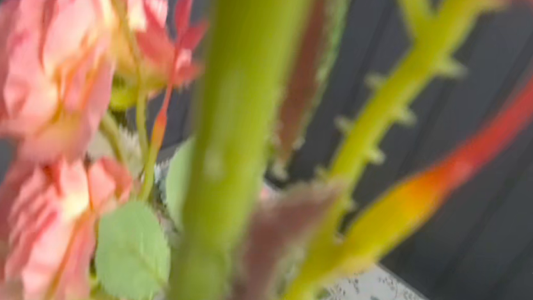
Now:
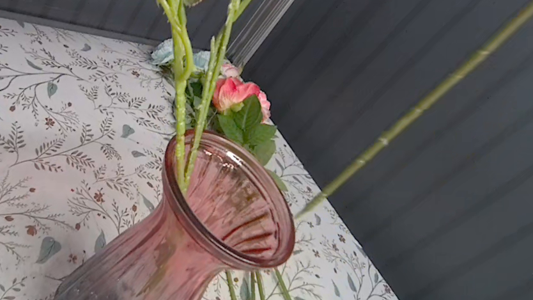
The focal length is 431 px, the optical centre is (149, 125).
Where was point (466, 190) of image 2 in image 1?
[531, 204]
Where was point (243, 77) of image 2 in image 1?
hidden
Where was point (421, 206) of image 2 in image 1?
[486, 236]
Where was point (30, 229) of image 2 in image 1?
out of view
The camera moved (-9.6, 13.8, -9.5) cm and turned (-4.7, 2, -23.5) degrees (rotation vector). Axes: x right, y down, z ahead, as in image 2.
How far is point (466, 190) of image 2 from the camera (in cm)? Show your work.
Match in image 1: (531, 204)
Lens distortion: small
With the camera's turn undone = (531, 204) rotated by (4.7, -2, 23.5) degrees = (444, 302)
Disparity in y = 302 - 190 = 112 px
Pixels from centre = 302 - 125 = 177 px
Depth = (focal length · move down - pixels from centre · move ahead) / disparity = (431 · 13.8 - 177 · (-9.5)) / 112 = (5947.8 - (-1681.5)) / 112 = 7629.3 / 112 = 68.1 cm
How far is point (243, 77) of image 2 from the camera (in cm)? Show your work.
Match in image 1: hidden, so can't triangulate
Estimated depth ≈ 101.5 cm
